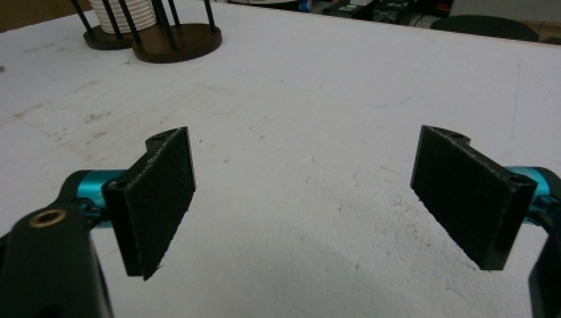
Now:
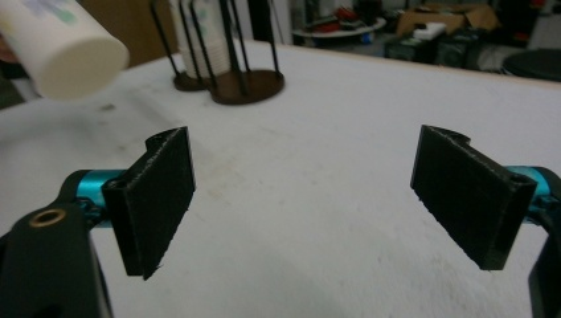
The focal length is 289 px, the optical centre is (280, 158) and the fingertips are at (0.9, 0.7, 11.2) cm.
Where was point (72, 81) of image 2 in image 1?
out of view
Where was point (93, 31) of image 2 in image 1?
out of view
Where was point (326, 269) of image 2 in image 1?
[283, 226]
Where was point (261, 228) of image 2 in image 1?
[205, 190]
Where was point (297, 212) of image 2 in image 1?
[245, 169]
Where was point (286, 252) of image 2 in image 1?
[237, 213]
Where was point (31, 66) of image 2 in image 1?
out of view
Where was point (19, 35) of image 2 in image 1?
out of view
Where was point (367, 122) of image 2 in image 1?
[315, 74]
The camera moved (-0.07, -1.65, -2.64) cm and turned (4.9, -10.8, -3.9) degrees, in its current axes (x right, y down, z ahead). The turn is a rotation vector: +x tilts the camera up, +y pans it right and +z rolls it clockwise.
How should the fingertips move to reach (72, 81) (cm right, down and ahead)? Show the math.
Same point in image 1: out of view, so can't triangulate
Estimated depth: about 22.0 cm
Right of the camera: about -16.0 cm
Down from the camera: about -5.9 cm
Offset = (right, down, depth) - fingertips = (-16.0, -5.9, 22.0) - (0.9, 0.7, 11.2) = (-16.9, -6.6, 10.8) cm
Between the fingers? no
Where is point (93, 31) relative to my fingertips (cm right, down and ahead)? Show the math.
Same point in image 1: out of view, so can't triangulate
Estimated depth: about 20.6 cm
Right of the camera: about -13.5 cm
Down from the camera: about -9.2 cm
Offset = (right, down, depth) - fingertips = (-13.5, -9.2, 20.6) - (0.9, 0.7, 11.2) = (-14.4, -9.9, 9.4) cm
Between the fingers? no
